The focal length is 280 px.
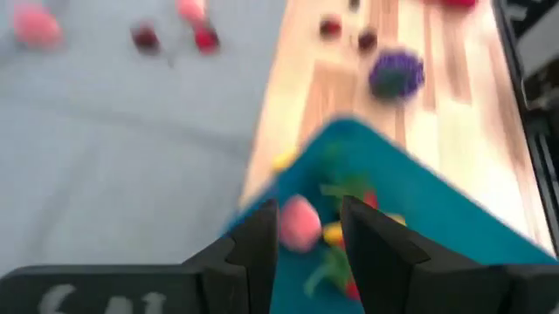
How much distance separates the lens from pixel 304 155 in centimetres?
19.0

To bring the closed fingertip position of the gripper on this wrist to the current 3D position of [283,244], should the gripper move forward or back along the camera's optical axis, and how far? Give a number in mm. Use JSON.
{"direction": "forward", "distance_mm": 93}

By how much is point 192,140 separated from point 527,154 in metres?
0.33

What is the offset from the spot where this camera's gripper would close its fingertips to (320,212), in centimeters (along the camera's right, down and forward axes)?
(1.8, 2.0, 10.0)

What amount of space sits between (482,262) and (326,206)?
0.11 metres

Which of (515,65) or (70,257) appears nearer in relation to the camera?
(70,257)

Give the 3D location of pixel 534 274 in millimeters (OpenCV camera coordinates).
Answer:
(31, 14, 34)

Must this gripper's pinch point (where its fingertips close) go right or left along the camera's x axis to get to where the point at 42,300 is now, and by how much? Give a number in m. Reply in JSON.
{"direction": "left", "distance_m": 0.041}

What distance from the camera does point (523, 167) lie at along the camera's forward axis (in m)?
0.28

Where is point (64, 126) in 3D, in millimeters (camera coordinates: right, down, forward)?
(-175, -27, 225)

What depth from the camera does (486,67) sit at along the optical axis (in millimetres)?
345

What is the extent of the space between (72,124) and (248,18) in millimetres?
207

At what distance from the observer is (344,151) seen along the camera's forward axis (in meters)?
0.20

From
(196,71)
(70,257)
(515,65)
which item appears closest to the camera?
(70,257)

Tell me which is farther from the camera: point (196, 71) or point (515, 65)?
point (515, 65)

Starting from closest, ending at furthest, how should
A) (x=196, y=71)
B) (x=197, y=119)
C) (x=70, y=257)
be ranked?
(x=70, y=257), (x=197, y=119), (x=196, y=71)

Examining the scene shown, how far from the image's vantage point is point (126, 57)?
0.27m

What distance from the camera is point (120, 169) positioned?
21.6 cm

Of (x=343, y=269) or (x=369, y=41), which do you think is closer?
(x=343, y=269)

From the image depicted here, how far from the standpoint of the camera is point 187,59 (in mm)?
277

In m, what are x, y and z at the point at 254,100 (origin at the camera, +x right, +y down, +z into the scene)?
(-0.026, -0.056, 0.266)

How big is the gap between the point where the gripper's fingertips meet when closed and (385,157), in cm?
10.6

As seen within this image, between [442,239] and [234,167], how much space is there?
0.536ft

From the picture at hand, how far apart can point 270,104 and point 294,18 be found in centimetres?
13.3

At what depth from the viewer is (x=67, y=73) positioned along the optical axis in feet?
0.82

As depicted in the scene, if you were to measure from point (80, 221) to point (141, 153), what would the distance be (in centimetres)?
6.3

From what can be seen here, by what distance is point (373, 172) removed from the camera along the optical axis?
201 millimetres
